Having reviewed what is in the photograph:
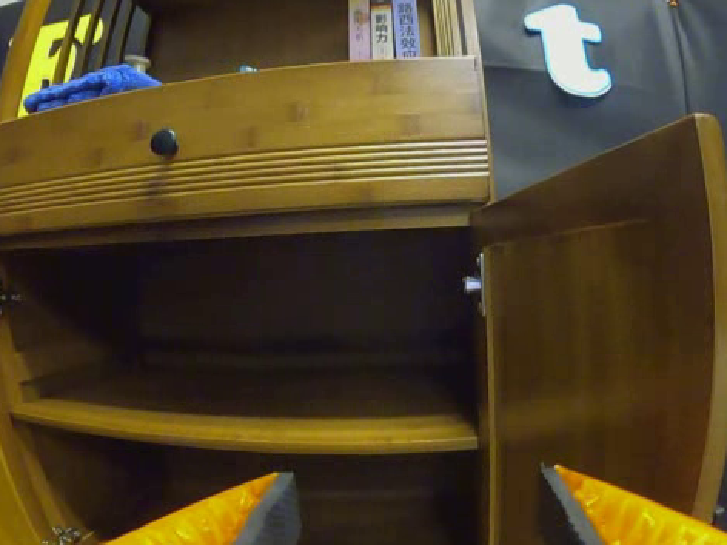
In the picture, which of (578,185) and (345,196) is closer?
(578,185)

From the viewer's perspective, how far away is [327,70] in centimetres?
41.4

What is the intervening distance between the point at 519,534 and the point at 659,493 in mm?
234

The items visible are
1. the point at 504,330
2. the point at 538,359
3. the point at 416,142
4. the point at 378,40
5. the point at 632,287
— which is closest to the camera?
the point at 632,287

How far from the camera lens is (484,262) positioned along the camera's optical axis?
1.265 feet

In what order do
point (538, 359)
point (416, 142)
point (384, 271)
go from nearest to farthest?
1. point (538, 359)
2. point (416, 142)
3. point (384, 271)

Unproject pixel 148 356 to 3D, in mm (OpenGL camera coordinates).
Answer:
(-386, -171, -811)

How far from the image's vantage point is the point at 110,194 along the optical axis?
1.412ft

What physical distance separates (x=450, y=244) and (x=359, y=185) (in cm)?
40.9

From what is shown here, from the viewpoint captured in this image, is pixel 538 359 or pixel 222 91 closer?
pixel 538 359

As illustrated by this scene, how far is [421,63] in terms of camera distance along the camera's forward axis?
406 millimetres

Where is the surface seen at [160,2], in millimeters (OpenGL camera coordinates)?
(-423, 602, -788)

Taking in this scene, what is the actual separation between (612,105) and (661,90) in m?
0.174

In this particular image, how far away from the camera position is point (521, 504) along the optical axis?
0.324m

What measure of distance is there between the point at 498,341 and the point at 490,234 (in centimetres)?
9.5

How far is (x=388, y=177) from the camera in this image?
1.323 ft

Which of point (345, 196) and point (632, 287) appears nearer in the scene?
point (632, 287)

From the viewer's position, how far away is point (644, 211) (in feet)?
0.515

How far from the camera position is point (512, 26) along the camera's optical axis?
1.002 m

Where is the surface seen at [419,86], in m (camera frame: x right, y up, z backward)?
(0.047, 0.186, -0.405)

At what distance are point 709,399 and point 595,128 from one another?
1.052 m

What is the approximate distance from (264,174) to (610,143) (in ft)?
2.951

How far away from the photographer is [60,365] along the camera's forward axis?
0.596m
